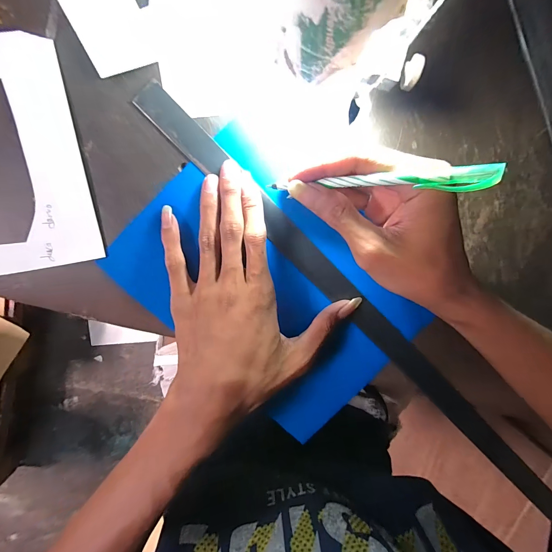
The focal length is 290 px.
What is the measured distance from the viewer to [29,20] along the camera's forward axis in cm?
21.3

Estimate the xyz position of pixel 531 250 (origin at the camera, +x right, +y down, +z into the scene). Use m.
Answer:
(0.227, -0.023, 0.257)

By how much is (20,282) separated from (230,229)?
17.4 cm

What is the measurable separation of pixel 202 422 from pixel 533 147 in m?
0.342

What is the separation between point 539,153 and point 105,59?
13.80 inches

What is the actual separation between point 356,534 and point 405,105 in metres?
0.341

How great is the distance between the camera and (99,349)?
107.1 cm

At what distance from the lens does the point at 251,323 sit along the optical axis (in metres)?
0.213

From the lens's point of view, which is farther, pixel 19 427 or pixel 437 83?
pixel 19 427

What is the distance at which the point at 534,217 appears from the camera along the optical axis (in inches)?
10.02

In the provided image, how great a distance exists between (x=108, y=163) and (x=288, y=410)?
24.8cm

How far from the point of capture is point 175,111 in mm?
224

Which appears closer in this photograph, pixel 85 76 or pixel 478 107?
pixel 85 76

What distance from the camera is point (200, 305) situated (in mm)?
222

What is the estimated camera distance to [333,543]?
222 millimetres

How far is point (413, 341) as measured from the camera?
0.856 ft

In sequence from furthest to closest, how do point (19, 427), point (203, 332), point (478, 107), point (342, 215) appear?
1. point (19, 427)
2. point (478, 107)
3. point (203, 332)
4. point (342, 215)

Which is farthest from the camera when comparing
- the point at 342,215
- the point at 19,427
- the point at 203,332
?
the point at 19,427

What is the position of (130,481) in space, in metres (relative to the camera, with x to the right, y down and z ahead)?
(-0.111, 0.157, 0.226)

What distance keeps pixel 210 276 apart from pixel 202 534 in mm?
212

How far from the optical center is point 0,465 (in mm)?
1055

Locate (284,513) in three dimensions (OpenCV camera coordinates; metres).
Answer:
(0.007, 0.208, 0.256)

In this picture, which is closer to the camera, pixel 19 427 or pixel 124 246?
pixel 124 246
